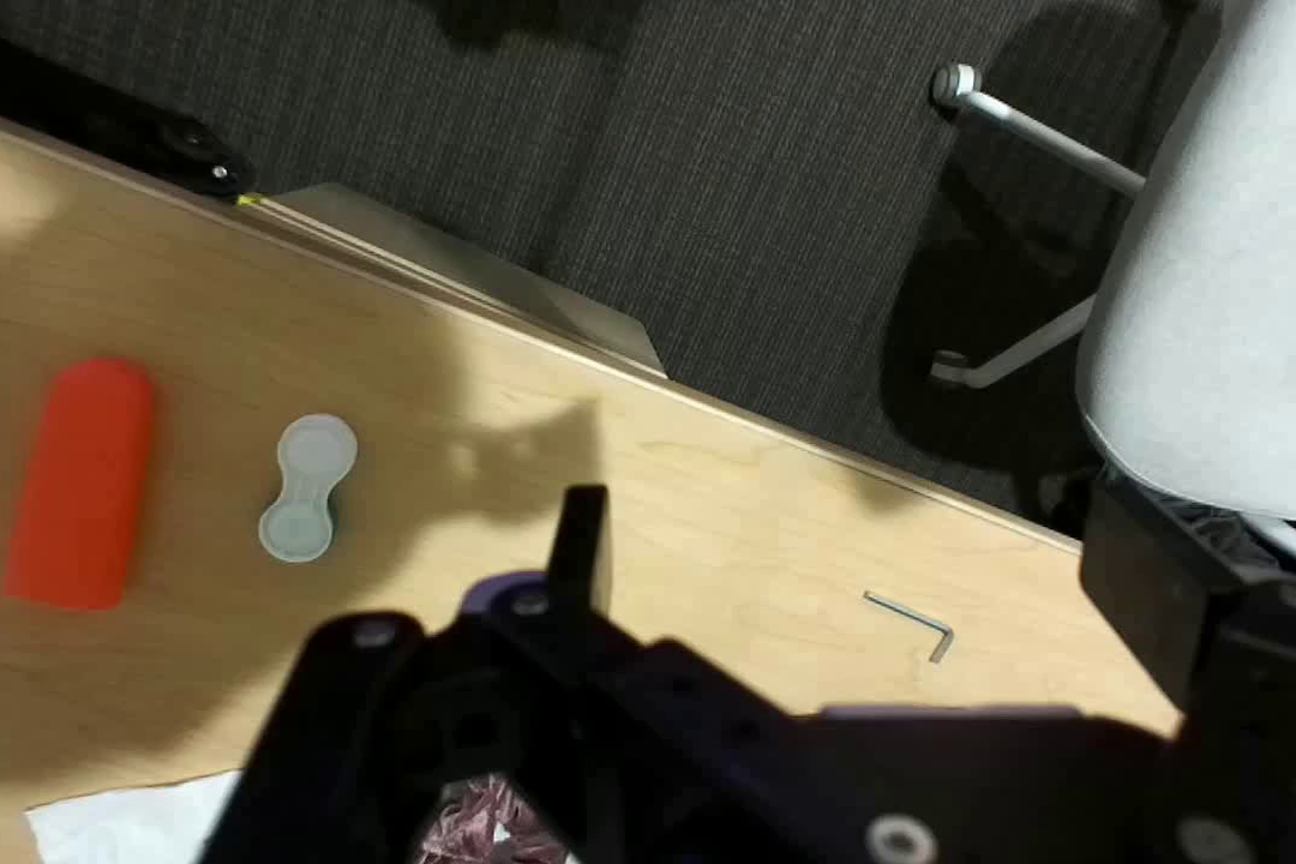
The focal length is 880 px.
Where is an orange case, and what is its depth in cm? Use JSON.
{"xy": [83, 490], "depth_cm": 35.3}
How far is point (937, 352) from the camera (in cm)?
125.5
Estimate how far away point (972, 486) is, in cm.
133.2
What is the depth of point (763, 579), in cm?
43.9
